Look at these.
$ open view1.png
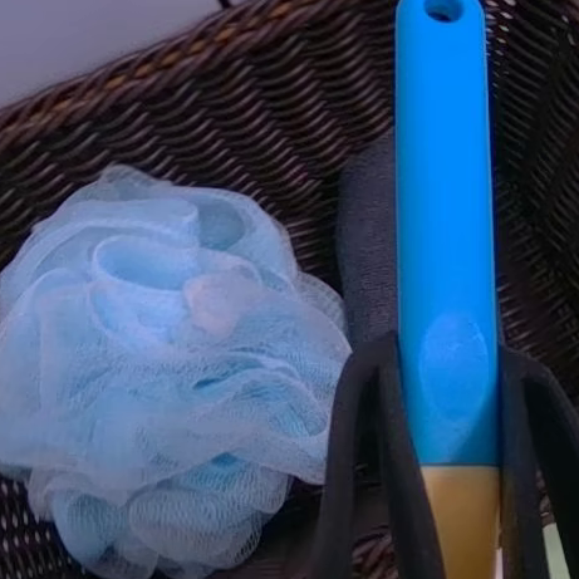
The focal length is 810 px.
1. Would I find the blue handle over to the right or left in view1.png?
Right.
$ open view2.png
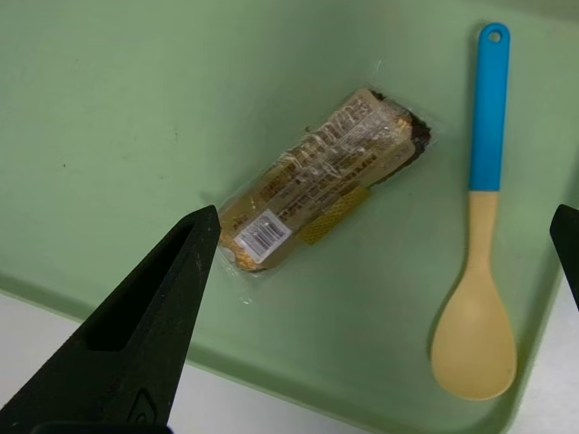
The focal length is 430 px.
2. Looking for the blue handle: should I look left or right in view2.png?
Right.
